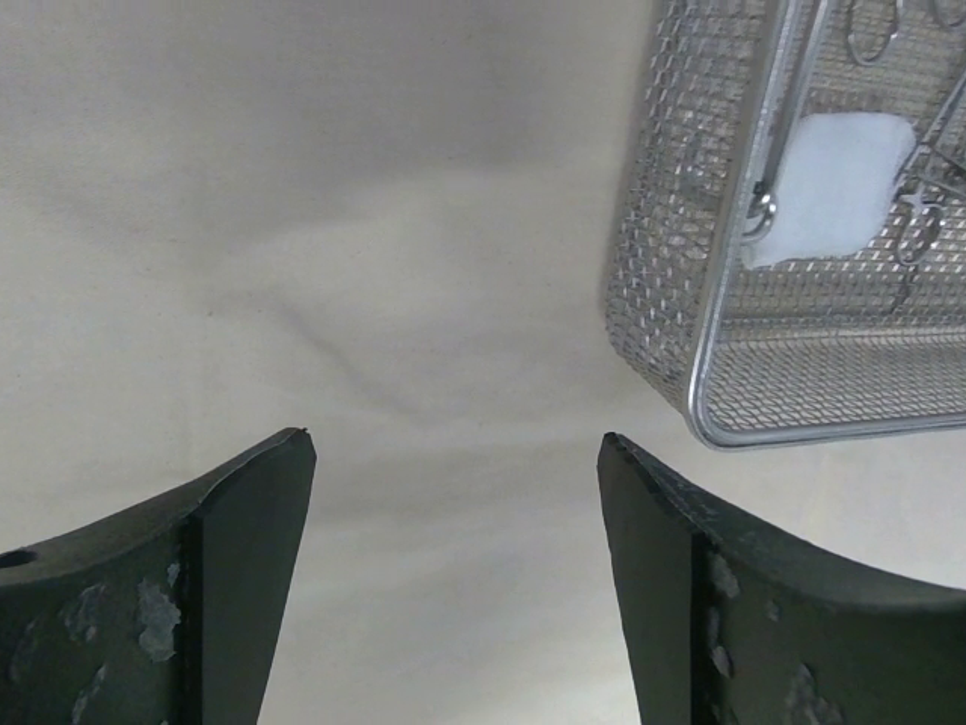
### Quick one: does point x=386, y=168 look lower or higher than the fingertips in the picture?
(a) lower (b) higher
b

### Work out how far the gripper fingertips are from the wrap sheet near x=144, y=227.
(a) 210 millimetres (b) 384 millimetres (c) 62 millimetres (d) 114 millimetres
d

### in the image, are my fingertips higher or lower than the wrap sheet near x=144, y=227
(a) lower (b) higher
a

